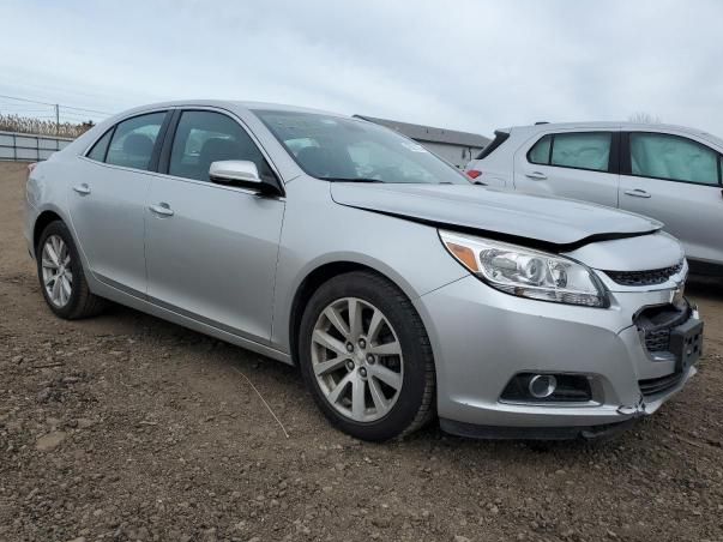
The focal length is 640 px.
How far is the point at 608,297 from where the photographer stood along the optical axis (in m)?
2.39

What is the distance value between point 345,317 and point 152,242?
143cm

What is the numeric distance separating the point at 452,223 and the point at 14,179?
1394 cm

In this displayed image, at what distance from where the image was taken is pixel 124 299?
397 centimetres

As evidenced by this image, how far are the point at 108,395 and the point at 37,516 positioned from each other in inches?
42.6

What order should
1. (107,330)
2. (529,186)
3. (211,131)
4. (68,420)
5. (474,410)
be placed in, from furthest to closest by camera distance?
1. (529,186)
2. (107,330)
3. (211,131)
4. (68,420)
5. (474,410)

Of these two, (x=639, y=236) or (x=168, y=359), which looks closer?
(x=639, y=236)

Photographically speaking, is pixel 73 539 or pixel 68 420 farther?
pixel 68 420

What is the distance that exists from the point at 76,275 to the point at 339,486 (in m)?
2.71

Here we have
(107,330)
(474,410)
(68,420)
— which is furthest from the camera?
(107,330)

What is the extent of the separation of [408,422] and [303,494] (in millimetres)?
506

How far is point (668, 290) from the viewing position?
2.67 metres

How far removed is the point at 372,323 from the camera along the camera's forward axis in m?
2.66

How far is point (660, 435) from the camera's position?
299 centimetres

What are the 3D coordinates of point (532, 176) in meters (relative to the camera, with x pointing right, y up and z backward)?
(1.79, 0.98, -6.67)

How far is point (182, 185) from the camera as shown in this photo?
140 inches

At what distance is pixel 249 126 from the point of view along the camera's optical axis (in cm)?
342

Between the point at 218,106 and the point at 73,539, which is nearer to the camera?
the point at 73,539

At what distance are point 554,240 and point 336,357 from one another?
1074mm

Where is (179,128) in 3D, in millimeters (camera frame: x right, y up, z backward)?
(-1089, 849, -3832)

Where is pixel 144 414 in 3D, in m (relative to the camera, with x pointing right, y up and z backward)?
(-1.03, -0.68, -3.04)

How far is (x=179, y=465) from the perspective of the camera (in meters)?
2.57

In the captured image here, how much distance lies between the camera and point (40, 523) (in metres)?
2.15
